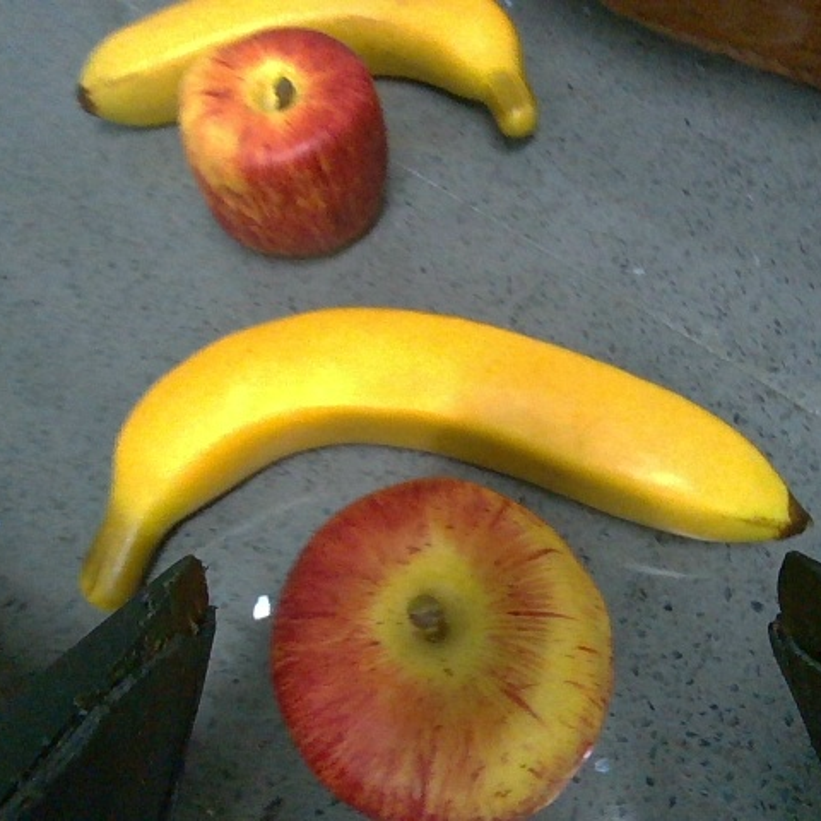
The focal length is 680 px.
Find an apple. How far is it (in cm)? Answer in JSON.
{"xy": [442, 650], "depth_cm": 12.6}
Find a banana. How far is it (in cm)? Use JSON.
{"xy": [503, 401], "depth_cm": 18.1}
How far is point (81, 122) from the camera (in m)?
0.315
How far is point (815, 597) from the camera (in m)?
0.088
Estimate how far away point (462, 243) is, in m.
0.251
